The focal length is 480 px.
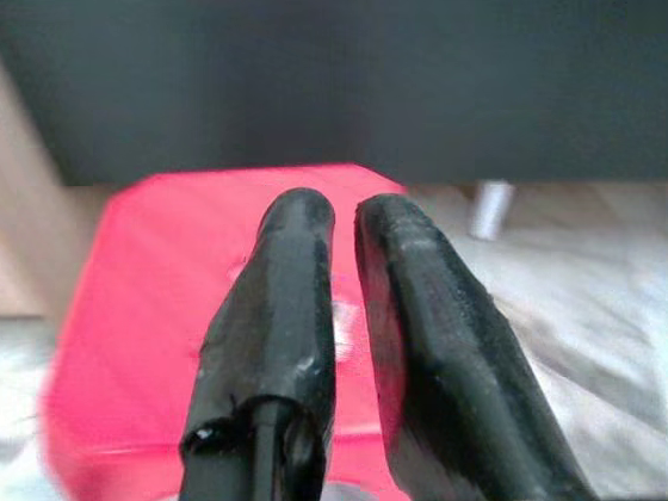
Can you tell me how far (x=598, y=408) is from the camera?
805mm

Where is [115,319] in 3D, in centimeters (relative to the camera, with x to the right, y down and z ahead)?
(-15.9, 5.0, 34.6)

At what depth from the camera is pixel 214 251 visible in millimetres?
402

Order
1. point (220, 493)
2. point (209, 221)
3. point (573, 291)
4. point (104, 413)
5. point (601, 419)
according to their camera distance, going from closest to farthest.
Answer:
point (220, 493), point (104, 413), point (209, 221), point (601, 419), point (573, 291)

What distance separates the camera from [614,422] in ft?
2.588

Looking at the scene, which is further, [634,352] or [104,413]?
[634,352]

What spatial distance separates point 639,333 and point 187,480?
1050mm

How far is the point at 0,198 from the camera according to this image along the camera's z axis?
2.000ft

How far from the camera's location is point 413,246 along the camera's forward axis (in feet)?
0.232

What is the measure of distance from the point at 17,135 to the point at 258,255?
721 mm

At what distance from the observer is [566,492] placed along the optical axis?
58mm

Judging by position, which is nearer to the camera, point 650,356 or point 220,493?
point 220,493

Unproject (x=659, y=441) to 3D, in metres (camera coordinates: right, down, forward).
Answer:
(0.504, 0.297, 0.768)

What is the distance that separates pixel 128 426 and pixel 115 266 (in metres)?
0.144

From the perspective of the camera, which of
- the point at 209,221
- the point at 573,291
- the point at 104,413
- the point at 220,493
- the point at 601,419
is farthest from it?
the point at 573,291

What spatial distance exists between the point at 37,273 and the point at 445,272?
30.63 inches

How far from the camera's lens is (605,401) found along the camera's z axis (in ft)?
2.672

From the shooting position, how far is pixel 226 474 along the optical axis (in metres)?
0.062

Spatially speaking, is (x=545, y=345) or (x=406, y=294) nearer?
(x=406, y=294)

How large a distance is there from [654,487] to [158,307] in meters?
0.757

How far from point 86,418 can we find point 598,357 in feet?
2.823

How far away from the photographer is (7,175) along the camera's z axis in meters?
0.621

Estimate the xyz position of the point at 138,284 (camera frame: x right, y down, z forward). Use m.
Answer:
(-0.153, 0.027, 0.373)
